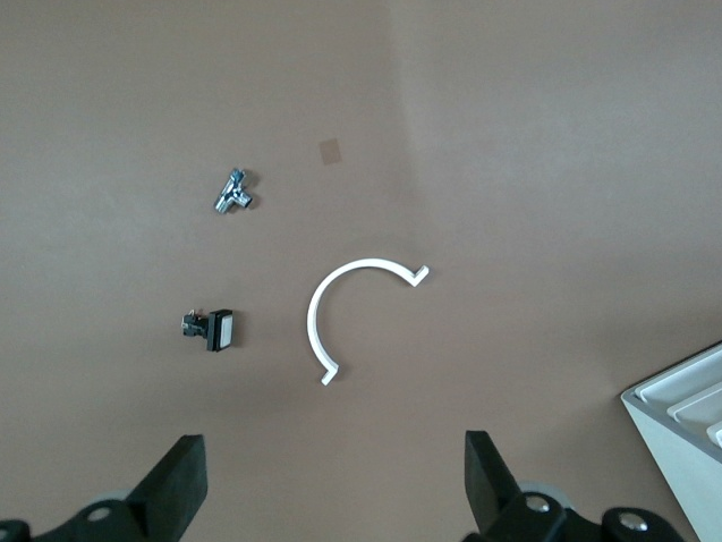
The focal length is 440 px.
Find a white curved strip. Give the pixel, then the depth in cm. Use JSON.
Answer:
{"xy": [314, 314], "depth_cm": 56.4}

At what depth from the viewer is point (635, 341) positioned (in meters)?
0.559

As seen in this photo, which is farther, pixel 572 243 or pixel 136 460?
pixel 136 460

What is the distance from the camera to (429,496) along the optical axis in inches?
23.22

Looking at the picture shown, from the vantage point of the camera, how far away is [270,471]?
1.964 ft

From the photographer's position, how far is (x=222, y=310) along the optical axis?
0.575 metres

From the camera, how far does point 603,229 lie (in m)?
0.549

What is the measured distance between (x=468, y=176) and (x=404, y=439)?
35.5 centimetres

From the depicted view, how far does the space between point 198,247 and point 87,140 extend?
20.0cm

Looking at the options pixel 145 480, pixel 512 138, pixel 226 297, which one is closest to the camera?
pixel 145 480

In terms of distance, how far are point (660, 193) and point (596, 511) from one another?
427 mm

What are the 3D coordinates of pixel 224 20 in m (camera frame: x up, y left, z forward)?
(0.313, 0.170, 0.550)

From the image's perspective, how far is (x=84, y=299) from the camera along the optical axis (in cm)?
59.1

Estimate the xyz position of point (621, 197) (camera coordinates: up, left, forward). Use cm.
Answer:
(9.2, -32.7, 54.5)

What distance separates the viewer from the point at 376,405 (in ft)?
1.914

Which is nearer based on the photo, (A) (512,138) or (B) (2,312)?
(A) (512,138)

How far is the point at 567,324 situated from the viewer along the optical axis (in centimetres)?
56.2

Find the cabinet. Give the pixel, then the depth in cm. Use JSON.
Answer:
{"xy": [679, 424], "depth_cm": 46.4}

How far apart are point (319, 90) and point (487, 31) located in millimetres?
219
